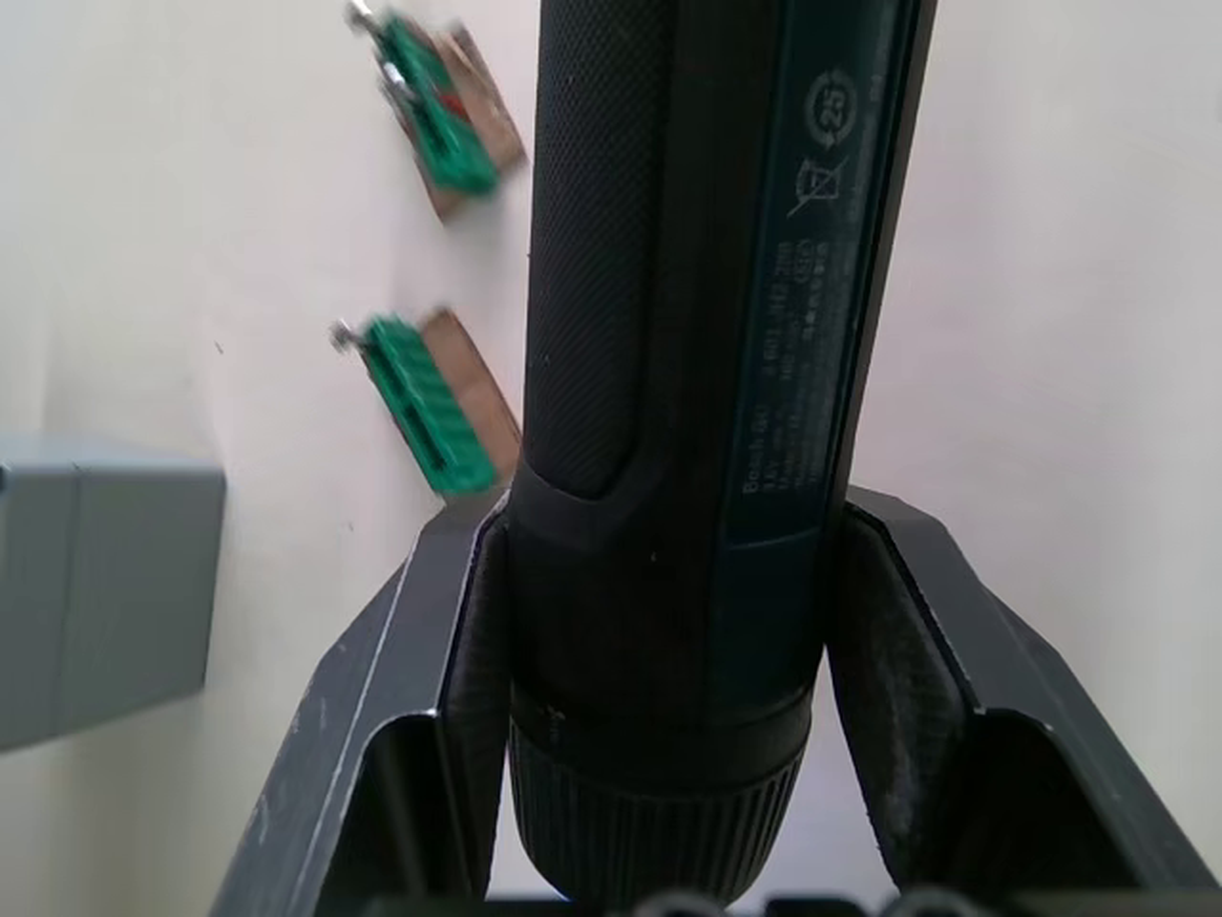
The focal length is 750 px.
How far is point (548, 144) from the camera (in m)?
0.07
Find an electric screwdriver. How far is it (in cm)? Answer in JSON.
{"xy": [722, 138], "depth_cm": 5.7}
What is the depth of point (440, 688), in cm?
6.0
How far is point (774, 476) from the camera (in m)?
0.07
